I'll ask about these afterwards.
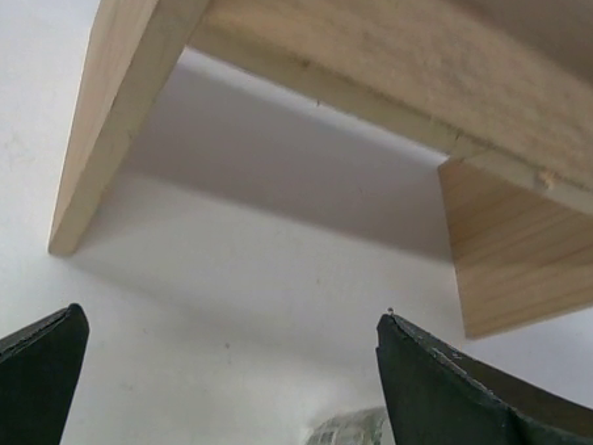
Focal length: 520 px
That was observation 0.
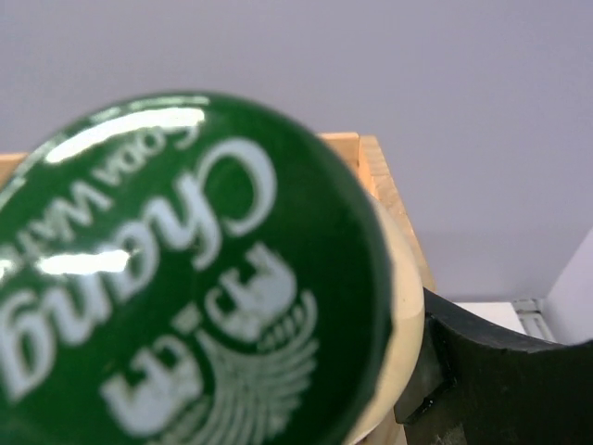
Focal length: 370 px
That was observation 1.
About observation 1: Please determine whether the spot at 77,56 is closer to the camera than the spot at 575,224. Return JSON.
{"value": true}

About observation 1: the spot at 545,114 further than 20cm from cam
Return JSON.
{"value": true}

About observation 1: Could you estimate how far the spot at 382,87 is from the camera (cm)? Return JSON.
{"value_cm": 45.5}

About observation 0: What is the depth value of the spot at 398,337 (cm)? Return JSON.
{"value_cm": 13.2}

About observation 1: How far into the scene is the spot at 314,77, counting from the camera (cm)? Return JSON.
{"value_cm": 44.7}

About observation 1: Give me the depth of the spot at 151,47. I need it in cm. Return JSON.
{"value_cm": 42.5}

